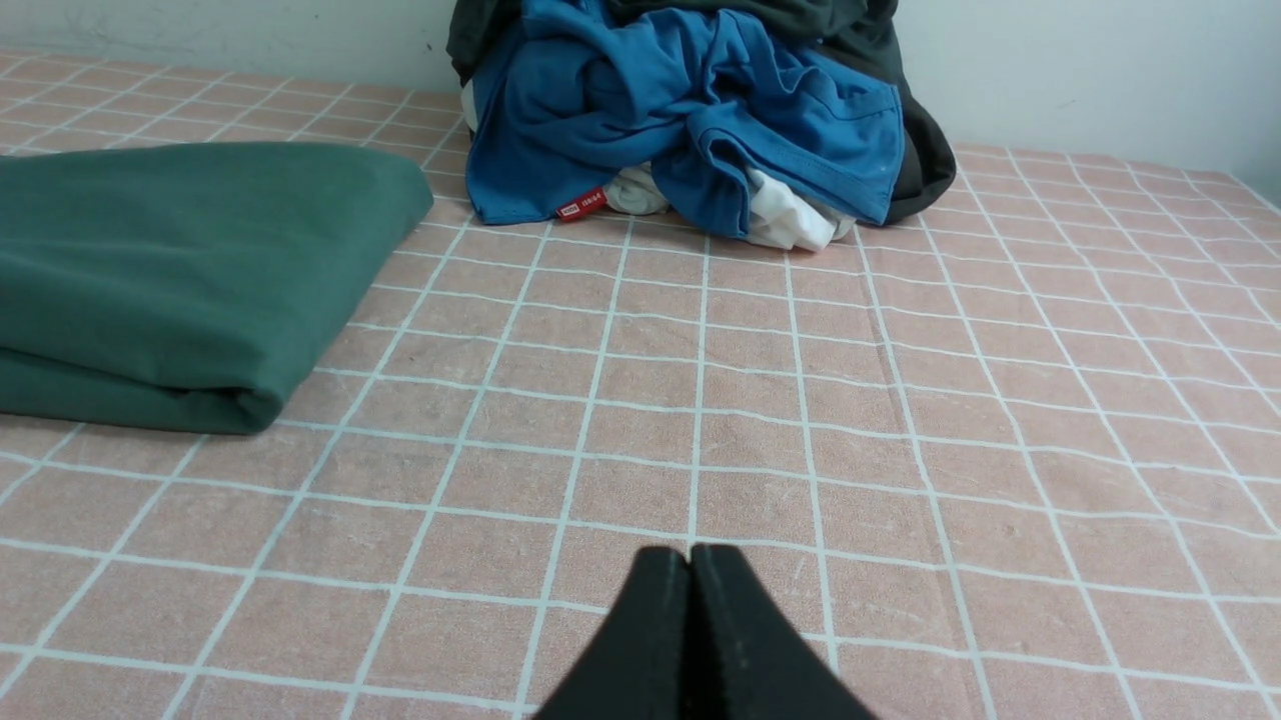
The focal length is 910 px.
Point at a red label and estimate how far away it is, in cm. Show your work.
Location: (588, 203)
Edges: (560, 217), (604, 195)
Size in the image = √((604 - 560)² + (217 - 195)²) = 49 px
True size ≈ 3.0 cm
Depth = focal length × true size / size in the image = 910 × 3.0 / 49 = 55.7 cm
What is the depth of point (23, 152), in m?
0.563
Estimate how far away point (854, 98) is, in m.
0.549
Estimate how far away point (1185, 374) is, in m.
0.474
